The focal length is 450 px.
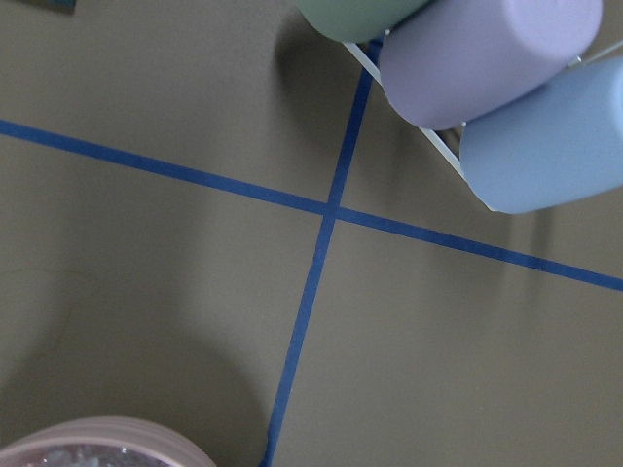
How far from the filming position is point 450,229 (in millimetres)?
360

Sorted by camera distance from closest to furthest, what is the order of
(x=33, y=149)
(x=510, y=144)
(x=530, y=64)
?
(x=530, y=64)
(x=510, y=144)
(x=33, y=149)

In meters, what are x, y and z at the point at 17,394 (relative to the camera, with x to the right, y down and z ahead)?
(-0.216, 0.119, 0.327)

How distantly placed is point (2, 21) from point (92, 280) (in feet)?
0.63

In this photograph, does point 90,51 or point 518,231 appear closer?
point 90,51

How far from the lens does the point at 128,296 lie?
0.33 m

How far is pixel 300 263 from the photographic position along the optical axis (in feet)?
1.14

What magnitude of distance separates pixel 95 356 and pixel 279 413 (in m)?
0.14

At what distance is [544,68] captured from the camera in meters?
0.20

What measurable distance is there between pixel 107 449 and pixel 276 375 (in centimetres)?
12.5

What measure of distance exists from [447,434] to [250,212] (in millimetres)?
243

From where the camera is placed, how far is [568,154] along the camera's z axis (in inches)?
8.92

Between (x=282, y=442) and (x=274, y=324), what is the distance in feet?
0.31

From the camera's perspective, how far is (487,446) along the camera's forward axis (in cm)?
37.6

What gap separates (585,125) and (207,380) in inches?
11.67

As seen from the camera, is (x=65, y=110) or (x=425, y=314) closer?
(x=65, y=110)

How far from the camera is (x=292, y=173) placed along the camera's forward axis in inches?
13.47

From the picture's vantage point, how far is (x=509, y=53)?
0.661 ft

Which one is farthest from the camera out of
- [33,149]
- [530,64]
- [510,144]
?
[33,149]

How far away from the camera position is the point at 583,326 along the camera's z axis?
380 mm

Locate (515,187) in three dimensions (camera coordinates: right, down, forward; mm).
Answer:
(119, -26, 265)

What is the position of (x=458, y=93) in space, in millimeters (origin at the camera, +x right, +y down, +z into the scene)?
(78, -74, 242)

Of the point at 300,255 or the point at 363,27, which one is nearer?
the point at 363,27
